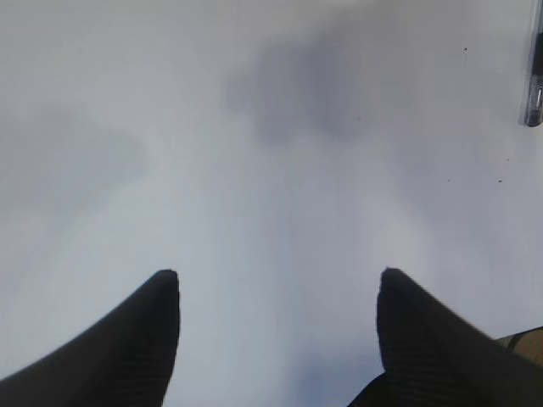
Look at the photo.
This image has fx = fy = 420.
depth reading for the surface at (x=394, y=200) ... 299 millimeters.
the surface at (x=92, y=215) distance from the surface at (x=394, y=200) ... 204 millimeters.
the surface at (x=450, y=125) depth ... 302 millimeters.
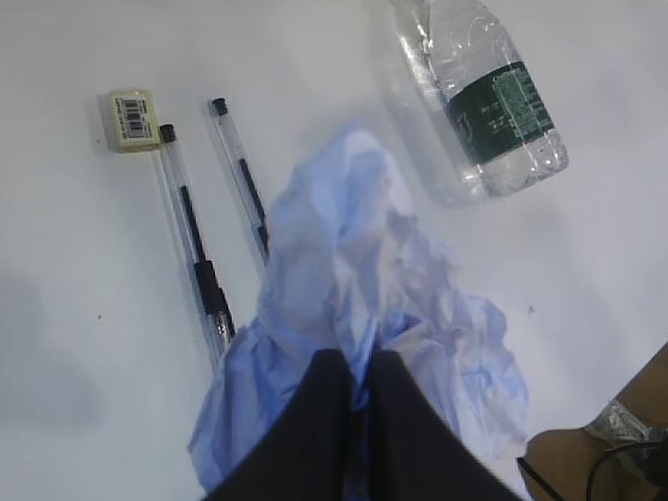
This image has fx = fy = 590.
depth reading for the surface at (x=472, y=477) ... 76 millimeters.
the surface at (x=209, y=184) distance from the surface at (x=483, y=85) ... 206 millimeters.
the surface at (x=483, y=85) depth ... 416 millimeters.
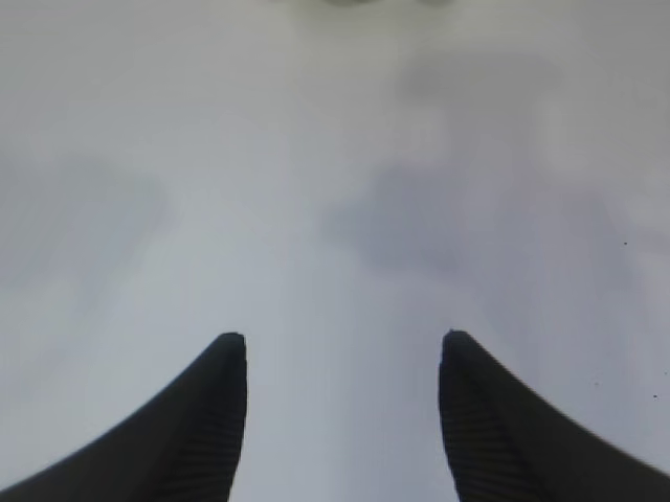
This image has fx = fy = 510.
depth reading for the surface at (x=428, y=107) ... 338 millimeters.
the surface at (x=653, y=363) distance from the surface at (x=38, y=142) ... 403 millimeters.
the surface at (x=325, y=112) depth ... 328 millimeters.
